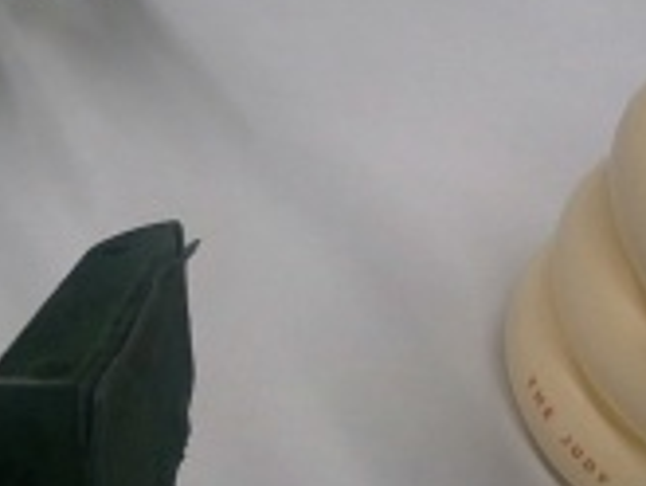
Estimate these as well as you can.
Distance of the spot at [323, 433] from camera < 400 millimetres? Yes.
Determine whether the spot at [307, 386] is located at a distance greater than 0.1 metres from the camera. Yes.
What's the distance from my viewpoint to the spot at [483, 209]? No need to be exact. 28 centimetres.
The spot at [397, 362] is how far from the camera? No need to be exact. 24 centimetres.
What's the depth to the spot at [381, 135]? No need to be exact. 29 centimetres.
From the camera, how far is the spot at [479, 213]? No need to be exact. 28 centimetres.
